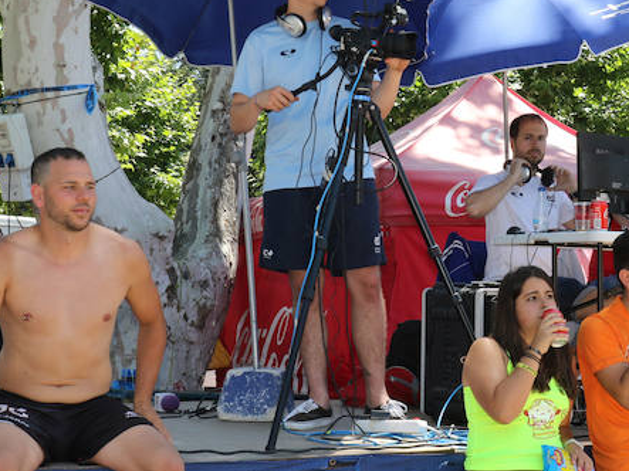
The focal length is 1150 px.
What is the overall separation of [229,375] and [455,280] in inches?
99.5

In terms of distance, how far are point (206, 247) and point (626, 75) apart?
469 inches

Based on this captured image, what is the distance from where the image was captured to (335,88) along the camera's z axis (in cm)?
522

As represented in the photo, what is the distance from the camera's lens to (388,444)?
471 cm

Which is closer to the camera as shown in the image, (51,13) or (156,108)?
(51,13)

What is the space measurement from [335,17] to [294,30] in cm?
111

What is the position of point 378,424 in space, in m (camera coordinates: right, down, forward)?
(0.28, 0.82, 5.01)

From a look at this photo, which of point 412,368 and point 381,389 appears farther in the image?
point 412,368

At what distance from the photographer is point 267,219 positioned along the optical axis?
5.18 meters

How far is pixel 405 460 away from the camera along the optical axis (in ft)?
15.0

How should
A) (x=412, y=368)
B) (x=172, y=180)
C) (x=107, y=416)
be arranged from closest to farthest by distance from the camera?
1. (x=107, y=416)
2. (x=412, y=368)
3. (x=172, y=180)

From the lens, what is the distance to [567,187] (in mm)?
6713

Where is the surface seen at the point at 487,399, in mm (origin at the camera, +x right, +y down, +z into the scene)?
(638, 603, 4246)

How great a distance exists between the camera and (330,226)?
4.72 meters

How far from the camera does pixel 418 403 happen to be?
20.6ft

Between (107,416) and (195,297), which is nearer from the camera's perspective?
(107,416)

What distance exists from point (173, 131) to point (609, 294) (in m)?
15.9

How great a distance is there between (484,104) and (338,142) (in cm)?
598

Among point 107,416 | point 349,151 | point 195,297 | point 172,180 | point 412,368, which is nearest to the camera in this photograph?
point 107,416

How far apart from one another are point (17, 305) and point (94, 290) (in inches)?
11.0

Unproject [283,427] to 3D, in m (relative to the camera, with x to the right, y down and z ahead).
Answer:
(-0.13, 0.84, 5.06)

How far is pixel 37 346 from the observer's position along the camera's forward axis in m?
4.11

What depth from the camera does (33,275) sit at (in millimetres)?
4132
